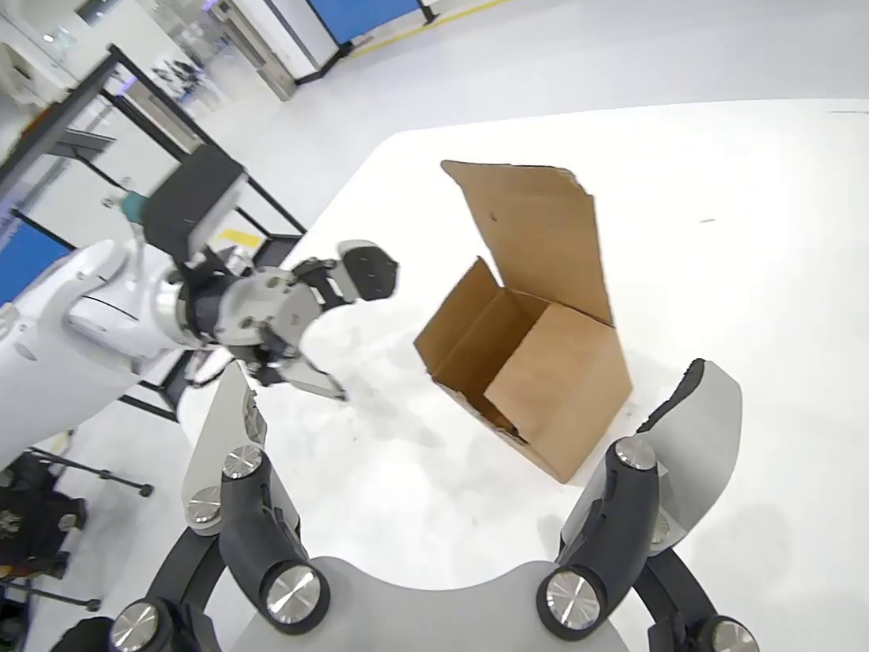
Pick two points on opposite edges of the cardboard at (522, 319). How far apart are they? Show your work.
True size ≈ 10.2 cm
Edges: (440, 307), (616, 333)
Size in pixels = √((616 − 440)² + (333 − 307)²) = 178 px
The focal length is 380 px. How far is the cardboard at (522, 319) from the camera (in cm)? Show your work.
Distance from the camera = focal length × true size / size in pixels = 380 × 10.2 / 178 = 21.8 cm
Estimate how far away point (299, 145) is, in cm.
304.0
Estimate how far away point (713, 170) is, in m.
0.307
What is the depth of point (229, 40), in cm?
336.1
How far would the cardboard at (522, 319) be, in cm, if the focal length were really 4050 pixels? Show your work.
Distance from the camera = focal length × true size / size in pixels = 4050 × 10.2 / 178 = 232.1 cm
